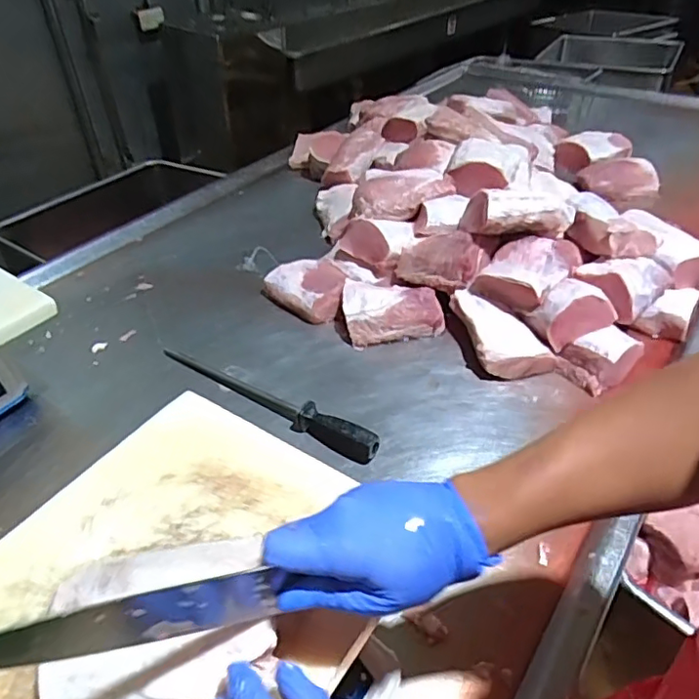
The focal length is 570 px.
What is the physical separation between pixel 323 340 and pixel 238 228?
0.510 meters

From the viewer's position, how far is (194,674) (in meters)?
0.353

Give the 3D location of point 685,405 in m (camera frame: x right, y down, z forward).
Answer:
(0.216, 0.036, 0.367)

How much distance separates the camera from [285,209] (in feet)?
4.889

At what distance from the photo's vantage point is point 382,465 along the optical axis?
29.87 inches

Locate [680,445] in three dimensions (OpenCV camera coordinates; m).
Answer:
(0.206, 0.060, 0.357)

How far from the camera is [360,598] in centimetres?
34.7

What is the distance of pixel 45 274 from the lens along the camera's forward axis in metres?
1.207

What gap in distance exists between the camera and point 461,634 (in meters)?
0.588

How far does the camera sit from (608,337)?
2.811ft

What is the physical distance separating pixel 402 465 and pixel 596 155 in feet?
3.615

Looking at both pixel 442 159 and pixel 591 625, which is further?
pixel 442 159

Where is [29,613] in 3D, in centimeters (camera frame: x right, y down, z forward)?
(-25.1, 20.7, 44.9)

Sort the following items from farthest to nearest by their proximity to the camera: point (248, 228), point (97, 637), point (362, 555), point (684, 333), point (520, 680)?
point (248, 228), point (684, 333), point (520, 680), point (362, 555), point (97, 637)

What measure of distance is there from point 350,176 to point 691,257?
73.5 centimetres

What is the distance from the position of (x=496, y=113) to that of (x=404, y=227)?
0.520 metres

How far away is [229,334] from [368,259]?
0.290 metres

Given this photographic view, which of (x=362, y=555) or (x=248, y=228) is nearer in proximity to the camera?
(x=362, y=555)

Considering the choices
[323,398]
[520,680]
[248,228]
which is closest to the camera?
[520,680]

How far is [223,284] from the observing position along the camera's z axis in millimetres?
1161

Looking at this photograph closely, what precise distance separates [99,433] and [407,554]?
65.1 cm

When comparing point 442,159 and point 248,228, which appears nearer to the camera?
point 442,159

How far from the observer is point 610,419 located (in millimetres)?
380
